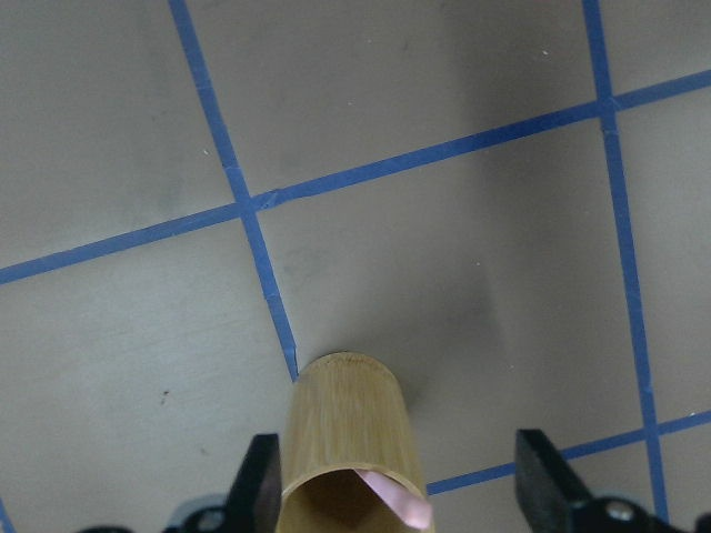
Estimate how far from the lens point (530, 356) is. Answer: Approx. 364 millimeters.
How much more distant than the bamboo holder located at (350, 428) is point (563, 124)? Answer: Approx. 61 millimeters.
Find which of point (76, 471) and point (682, 72) lies farther from the camera. Answer: Point (76, 471).
From the camera, how far is point (212, 279)? Answer: Approx. 343 millimeters.
